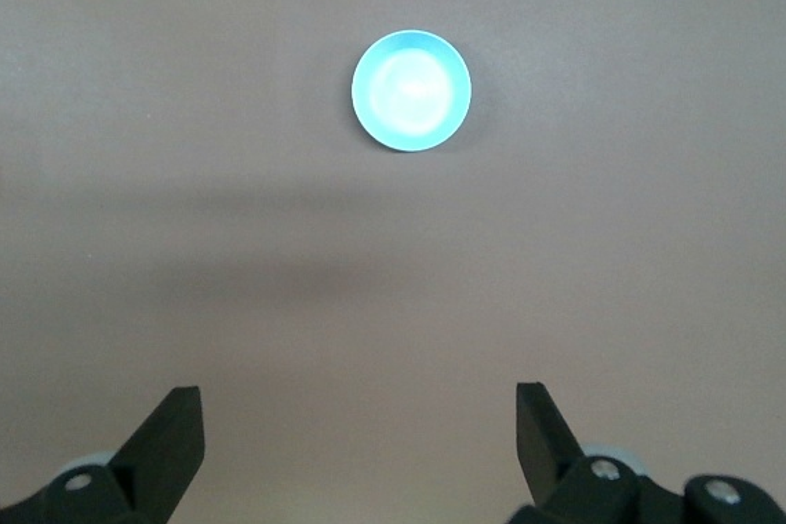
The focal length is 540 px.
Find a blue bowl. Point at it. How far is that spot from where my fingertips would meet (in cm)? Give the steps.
Where the fingertips would meet: pixel (359, 393), depth ≈ 16.4 cm
Blue bowl: pixel (411, 91), depth ≈ 57.1 cm
Ahead = object depth - fingertip depth = 57.1 - 16.4 = 40.7 cm
Right of the fingertips ≈ 2.8 cm
Down from the fingertips ≈ -17.5 cm
Straight-line distance = sqrt(ahead^2 + right^2 + down^2) = sqrt(40.7^2 + 2.8^2 + (-17.5)^2) = 44.4 cm
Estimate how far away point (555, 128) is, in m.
0.58
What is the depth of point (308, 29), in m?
0.57
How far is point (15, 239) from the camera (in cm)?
60.6
